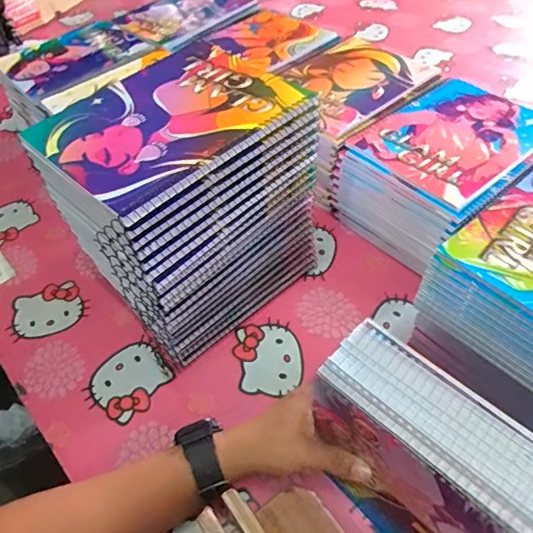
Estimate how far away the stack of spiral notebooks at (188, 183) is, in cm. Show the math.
Opposite edges: (118, 80), (281, 291)
Physical span ≈ 26.5 cm
Apparent span = √((281 − 118)² + (291 − 80)²) = 267 px
Focal length ≈ 460 px
Distance = focal length × physical span / apparent span = 460 × 26.5 / 267 = 45.7 cm
